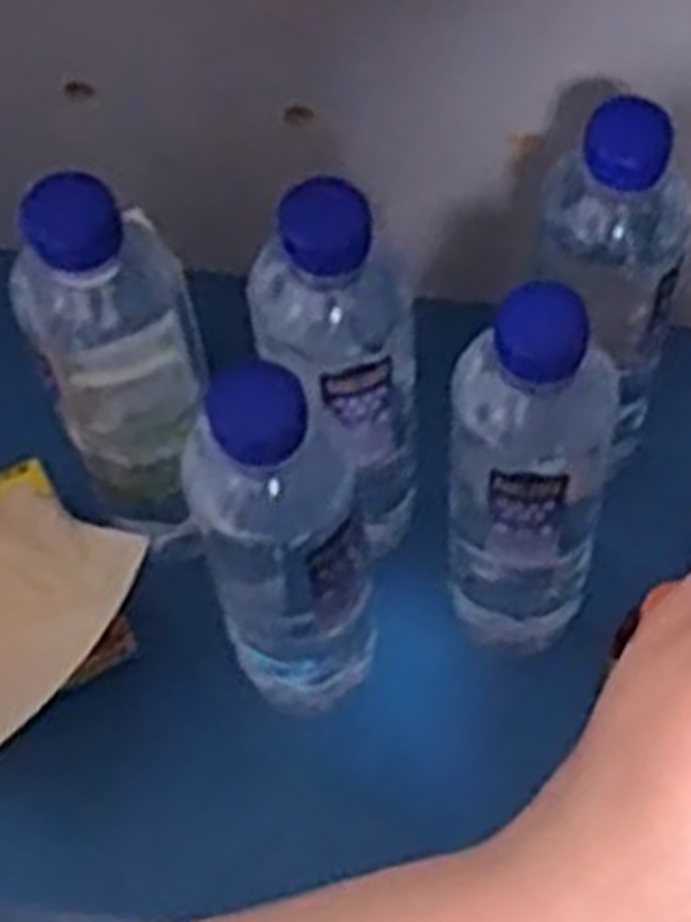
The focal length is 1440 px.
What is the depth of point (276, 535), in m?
0.533
